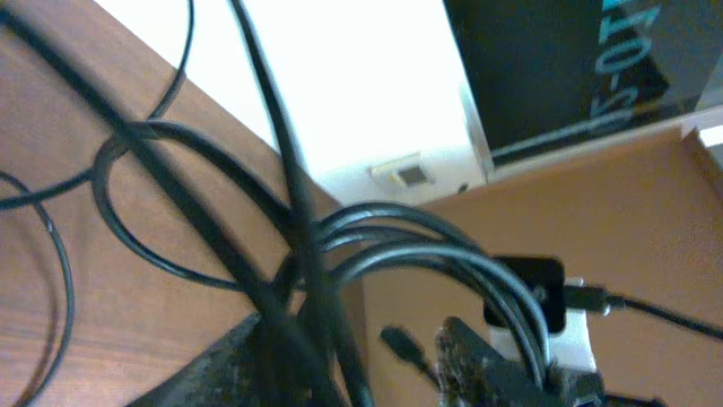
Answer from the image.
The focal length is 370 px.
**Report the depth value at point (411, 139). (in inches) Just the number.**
30.5

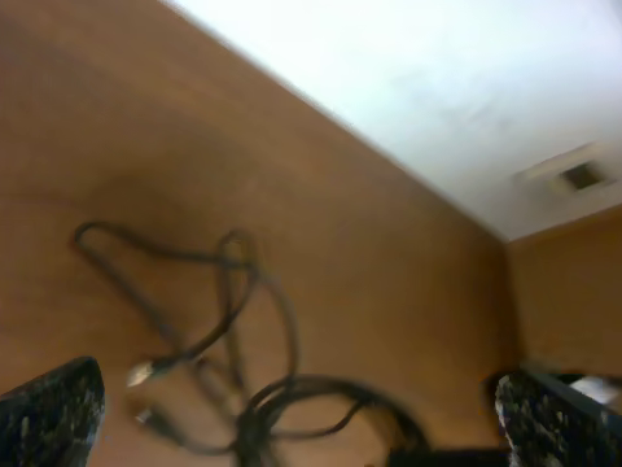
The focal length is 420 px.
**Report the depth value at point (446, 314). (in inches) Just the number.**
27.9

